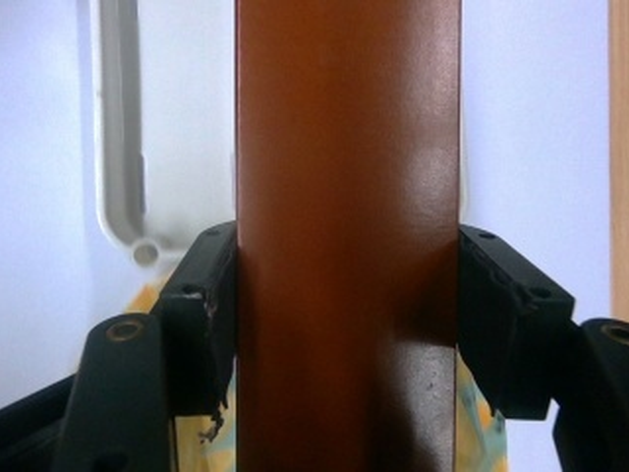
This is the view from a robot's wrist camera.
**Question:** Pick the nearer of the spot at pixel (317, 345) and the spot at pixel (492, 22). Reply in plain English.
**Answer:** Between the spot at pixel (492, 22) and the spot at pixel (317, 345), the nearer to the camera turns out to be the spot at pixel (317, 345).

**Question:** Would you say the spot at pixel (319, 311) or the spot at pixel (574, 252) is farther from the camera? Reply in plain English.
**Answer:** In this photo, of the spot at pixel (319, 311) and the spot at pixel (574, 252), the more distant one is the spot at pixel (574, 252).

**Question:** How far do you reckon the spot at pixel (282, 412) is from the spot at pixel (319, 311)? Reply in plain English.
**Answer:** The 3D distance between the spot at pixel (282, 412) and the spot at pixel (319, 311) comes to 23 mm.

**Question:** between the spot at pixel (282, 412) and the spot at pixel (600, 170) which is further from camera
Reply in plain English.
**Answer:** Out of the spot at pixel (282, 412) and the spot at pixel (600, 170), the one further from the camera is the spot at pixel (600, 170).

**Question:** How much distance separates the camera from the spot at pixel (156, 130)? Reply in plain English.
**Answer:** The spot at pixel (156, 130) lies at roughly 253 mm from the camera.

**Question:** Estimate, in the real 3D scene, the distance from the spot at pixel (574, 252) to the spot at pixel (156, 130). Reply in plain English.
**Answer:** A string stretched from the spot at pixel (574, 252) to the spot at pixel (156, 130) would measure 308 mm.

